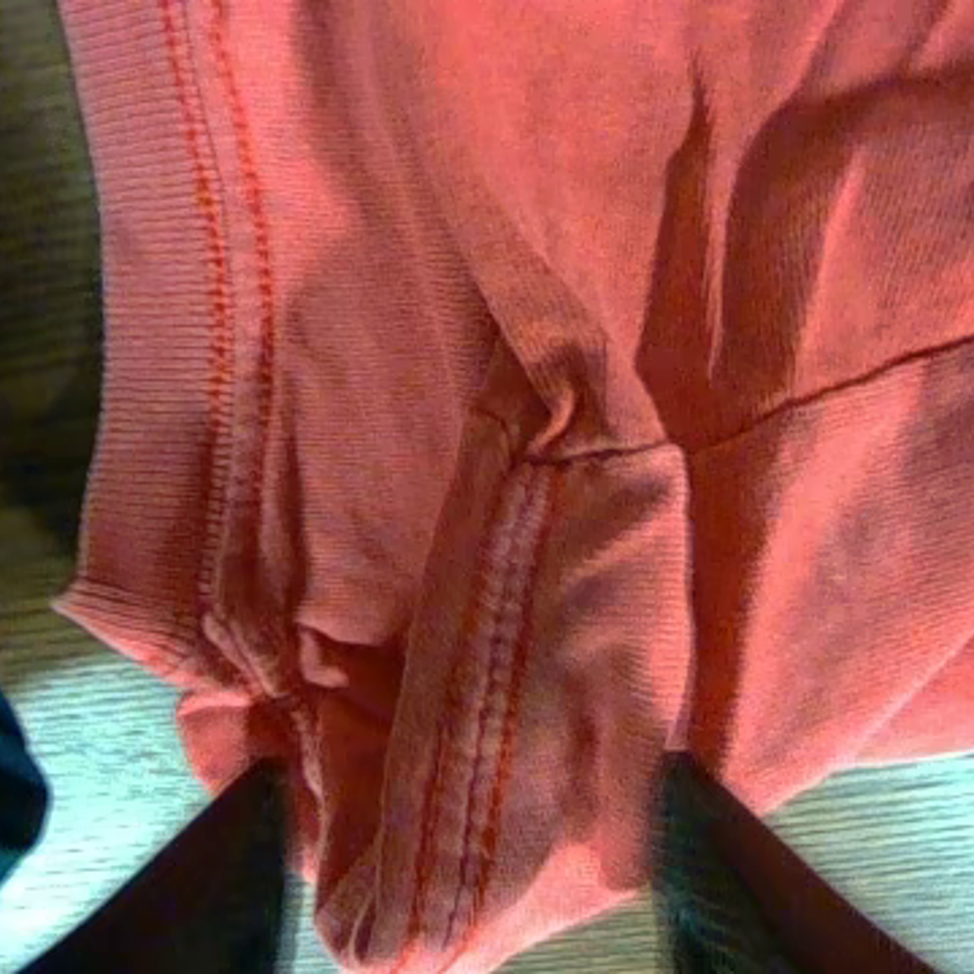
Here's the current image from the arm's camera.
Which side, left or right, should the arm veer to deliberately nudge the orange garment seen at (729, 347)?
Right
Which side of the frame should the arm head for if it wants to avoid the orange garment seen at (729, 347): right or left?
Left
